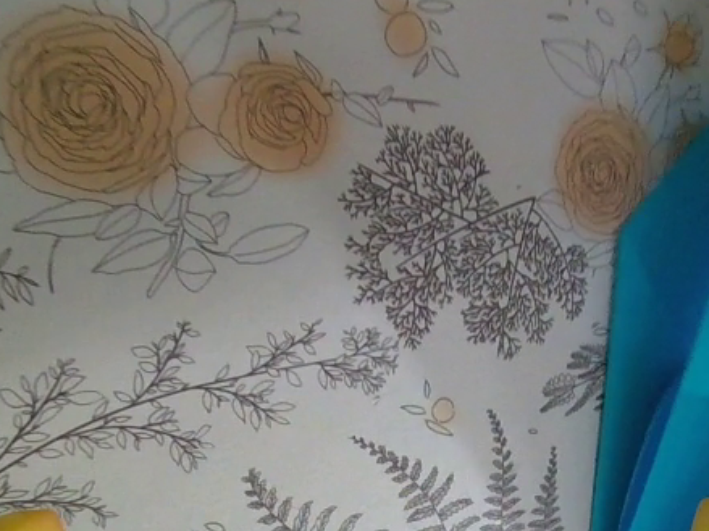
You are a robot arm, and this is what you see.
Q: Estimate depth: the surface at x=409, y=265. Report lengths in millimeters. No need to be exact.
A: 170
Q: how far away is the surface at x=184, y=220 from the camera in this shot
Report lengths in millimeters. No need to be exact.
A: 146
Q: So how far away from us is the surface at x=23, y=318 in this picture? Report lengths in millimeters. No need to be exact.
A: 133
